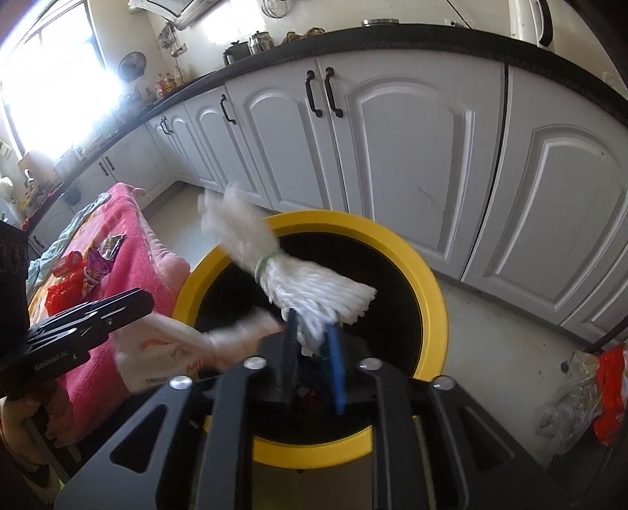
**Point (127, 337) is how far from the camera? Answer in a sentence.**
The camera is 14.1 cm from point (127, 337).

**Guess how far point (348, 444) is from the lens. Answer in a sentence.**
It's about 13.5 cm away.

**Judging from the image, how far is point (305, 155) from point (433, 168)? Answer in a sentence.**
My estimate is 37.8 cm.

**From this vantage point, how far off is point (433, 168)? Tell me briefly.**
Estimated at 44.8 cm.

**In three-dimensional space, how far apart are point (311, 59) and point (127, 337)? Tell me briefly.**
Approximately 59.3 cm.

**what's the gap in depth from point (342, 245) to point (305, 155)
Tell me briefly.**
by 38.0 cm

